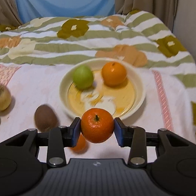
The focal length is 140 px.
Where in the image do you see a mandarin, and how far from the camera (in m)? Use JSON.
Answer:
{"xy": [97, 128], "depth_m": 0.123}

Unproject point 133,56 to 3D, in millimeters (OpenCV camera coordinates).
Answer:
(191, -220, 703)

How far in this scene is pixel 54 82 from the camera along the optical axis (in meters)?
0.37

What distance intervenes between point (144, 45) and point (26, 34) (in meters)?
0.93

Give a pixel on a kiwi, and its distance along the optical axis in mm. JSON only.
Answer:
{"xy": [46, 117], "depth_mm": 260}

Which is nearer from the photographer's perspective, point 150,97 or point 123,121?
point 123,121

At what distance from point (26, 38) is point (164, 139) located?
115.7 cm

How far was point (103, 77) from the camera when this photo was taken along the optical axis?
0.33 meters

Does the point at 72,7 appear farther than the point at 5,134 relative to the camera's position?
Yes

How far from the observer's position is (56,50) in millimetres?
805

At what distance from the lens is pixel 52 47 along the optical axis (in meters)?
0.82

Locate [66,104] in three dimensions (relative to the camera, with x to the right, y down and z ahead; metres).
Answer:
(-0.068, 0.014, 0.300)

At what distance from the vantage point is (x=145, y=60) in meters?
0.68

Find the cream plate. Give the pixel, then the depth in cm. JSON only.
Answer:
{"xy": [138, 92], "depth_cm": 30.8}

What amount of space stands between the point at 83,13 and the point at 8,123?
1.43 metres

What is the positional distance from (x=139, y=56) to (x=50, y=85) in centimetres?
52.4

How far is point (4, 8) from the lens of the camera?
105.0 cm

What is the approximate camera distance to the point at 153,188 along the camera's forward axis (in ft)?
0.13

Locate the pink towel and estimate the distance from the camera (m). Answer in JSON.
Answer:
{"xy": [34, 85], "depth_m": 0.368}

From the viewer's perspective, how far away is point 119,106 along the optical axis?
0.993ft

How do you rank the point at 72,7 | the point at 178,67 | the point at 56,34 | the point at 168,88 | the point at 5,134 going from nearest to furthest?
the point at 5,134, the point at 168,88, the point at 178,67, the point at 56,34, the point at 72,7

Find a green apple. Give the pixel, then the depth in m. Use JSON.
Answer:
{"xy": [83, 77], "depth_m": 0.310}
